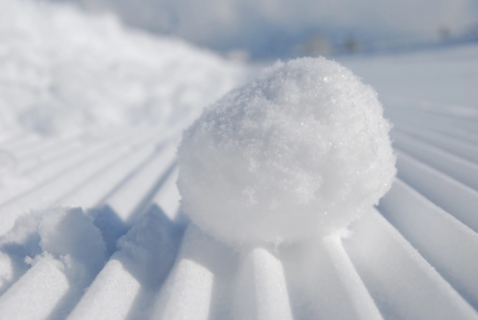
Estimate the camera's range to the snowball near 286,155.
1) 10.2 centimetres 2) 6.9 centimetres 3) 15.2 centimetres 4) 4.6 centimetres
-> 3)
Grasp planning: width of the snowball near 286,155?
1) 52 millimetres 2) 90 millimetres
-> 2)
